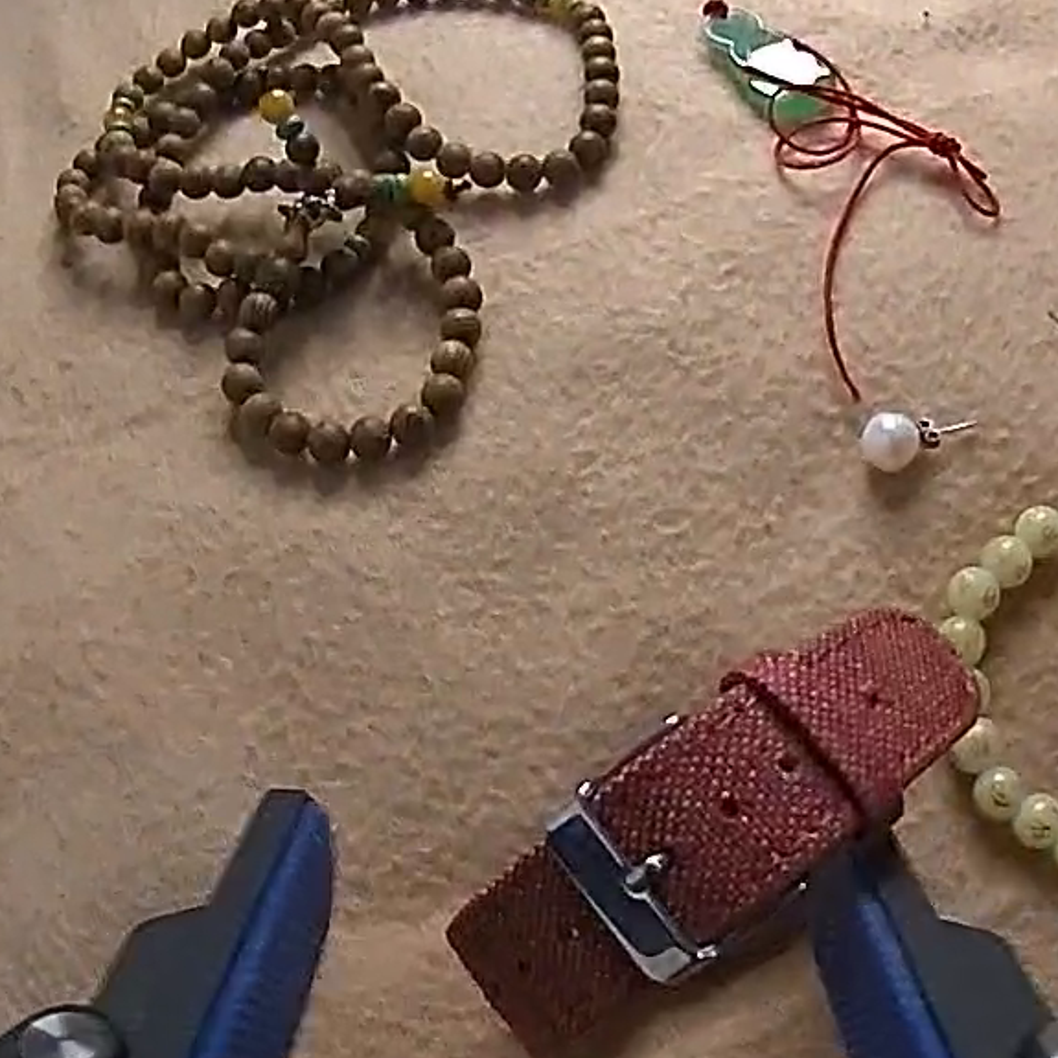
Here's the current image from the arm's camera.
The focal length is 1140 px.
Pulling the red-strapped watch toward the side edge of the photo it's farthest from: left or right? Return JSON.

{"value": "left"}

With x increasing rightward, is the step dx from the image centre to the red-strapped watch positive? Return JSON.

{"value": "yes"}

